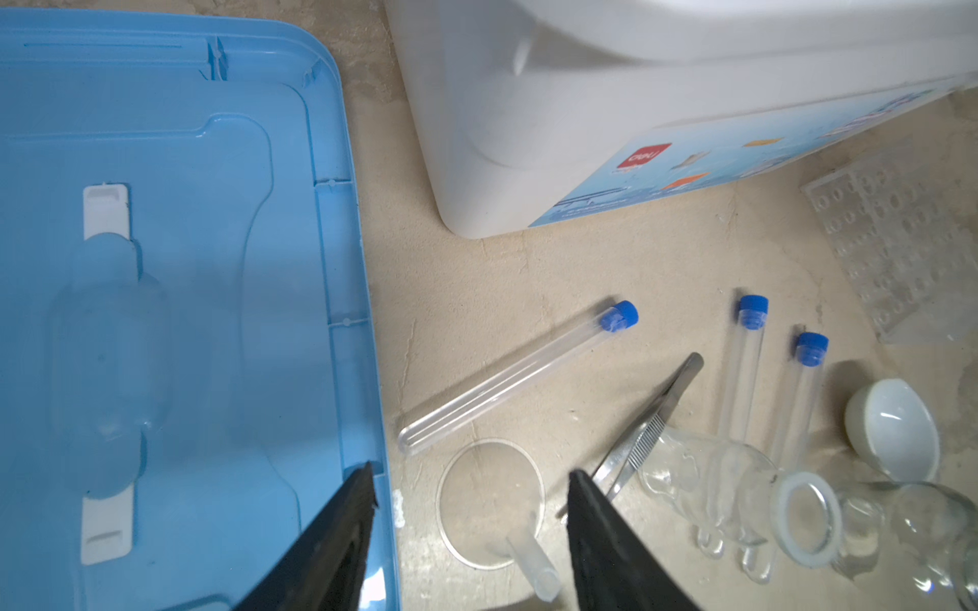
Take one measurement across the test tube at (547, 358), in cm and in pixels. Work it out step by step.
Actual span ≈ 16.1 cm
Endpoints: (399, 447), (634, 307)
Span in the image = √((634 - 399)² + (447 - 307)²) = 274 px
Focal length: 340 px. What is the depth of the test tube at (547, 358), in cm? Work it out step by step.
Depth = focal length · actual span / span in the image = 340 · 16.1 / 274 = 20.0 cm
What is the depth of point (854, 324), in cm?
26.9
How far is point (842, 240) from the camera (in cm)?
27.5
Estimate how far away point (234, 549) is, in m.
0.160
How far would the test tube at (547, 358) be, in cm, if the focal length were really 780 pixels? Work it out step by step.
Depth = focal length · actual span / span in the image = 780 · 16.1 / 274 = 45.8 cm
